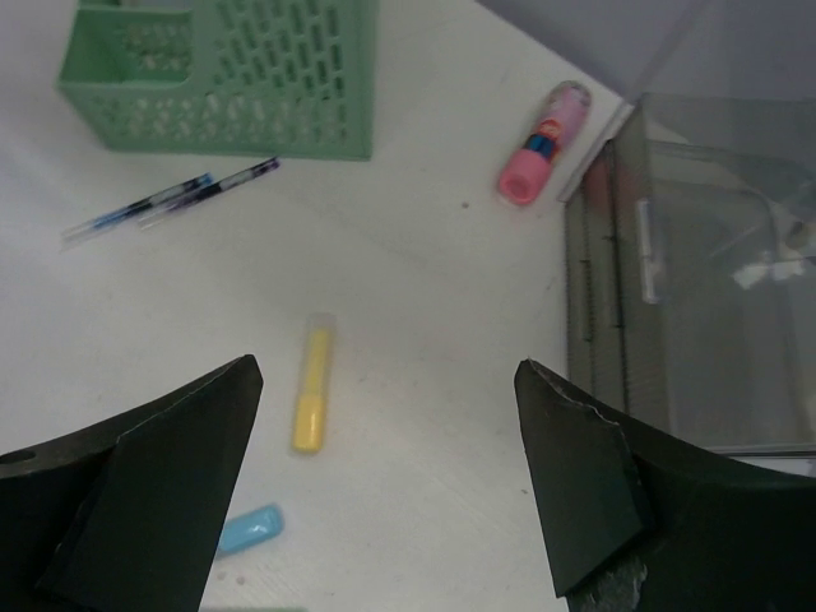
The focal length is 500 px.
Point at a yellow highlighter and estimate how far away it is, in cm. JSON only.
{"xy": [310, 406], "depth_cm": 40.9}
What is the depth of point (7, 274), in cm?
44.0
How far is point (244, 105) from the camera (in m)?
0.425
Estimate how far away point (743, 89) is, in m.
0.427
